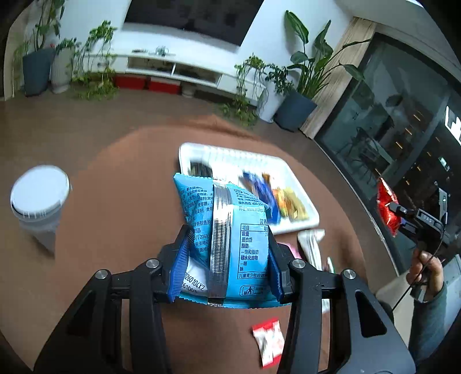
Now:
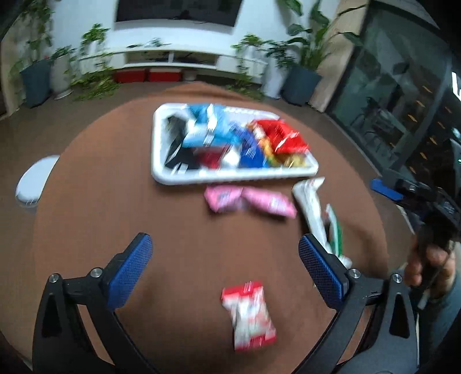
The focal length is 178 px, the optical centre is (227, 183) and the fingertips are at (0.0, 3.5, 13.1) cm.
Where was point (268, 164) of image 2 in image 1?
[281, 217]
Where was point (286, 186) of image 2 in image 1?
[293, 235]
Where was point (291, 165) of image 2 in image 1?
[296, 215]
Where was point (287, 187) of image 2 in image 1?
[293, 235]
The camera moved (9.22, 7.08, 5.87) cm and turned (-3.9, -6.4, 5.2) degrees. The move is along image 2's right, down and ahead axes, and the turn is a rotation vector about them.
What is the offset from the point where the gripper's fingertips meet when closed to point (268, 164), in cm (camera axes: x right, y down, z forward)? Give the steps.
Match in image 1: (281, 217)
Lens distortion: small
With the camera's turn undone = (281, 217) rotated by (3.9, 6.4, -5.2) degrees = (305, 200)
Shift in x = 305 − 268 = 37 px
Pixels from centre = 305 − 227 = 78 px
Depth = (focal length × move right − pixels from centre × move ahead) ÷ shift = (178 × 9.22 − 78 × 5.87) ÷ 37 = (1641.16 − 457.86) ÷ 37 = 1183.3 ÷ 37 = 32.0 cm
Right of the camera ≈ 7.6 cm
Down from the camera ≈ -3.5 cm
Offset = (right, down, depth) − fingertips = (7.6, -3.5, 32.0) − (0.0, 3.5, 13.1) = (7.6, -7.0, 18.9) cm
Would closing now pinch that exact spot? no
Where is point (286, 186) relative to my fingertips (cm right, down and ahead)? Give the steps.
Match in image 1: (293, 235)
Lens distortion: too large to triangulate
Estimated depth ≈ 32.3 cm
Right of the camera ≈ 11.1 cm
Down from the camera ≈ 0.6 cm
Offset = (right, down, depth) − fingertips = (11.1, 0.6, 32.3) − (0.0, 3.5, 13.1) = (11.1, -2.9, 19.2) cm
Would closing now pinch that exact spot? no
